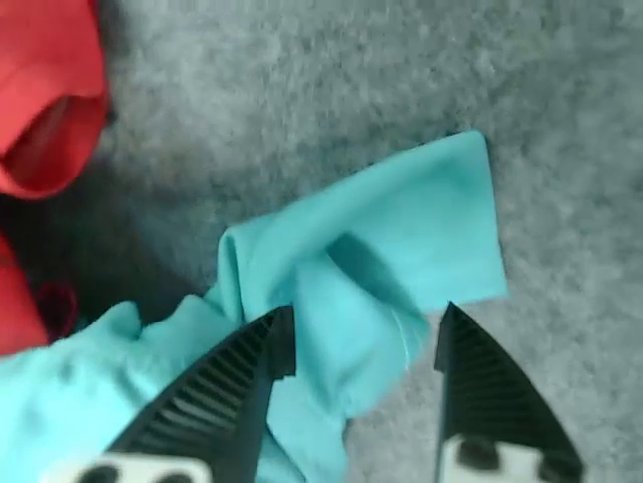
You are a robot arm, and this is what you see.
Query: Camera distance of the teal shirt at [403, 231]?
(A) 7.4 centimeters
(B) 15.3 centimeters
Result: B
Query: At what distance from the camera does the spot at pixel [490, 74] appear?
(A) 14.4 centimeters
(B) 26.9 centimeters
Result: A
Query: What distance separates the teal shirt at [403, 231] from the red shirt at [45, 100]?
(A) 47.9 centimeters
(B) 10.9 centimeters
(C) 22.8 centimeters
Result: B
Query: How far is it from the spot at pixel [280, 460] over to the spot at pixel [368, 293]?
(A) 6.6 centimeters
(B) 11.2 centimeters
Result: A
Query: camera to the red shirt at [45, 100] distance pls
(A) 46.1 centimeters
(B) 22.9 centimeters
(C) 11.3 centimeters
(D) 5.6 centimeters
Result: C
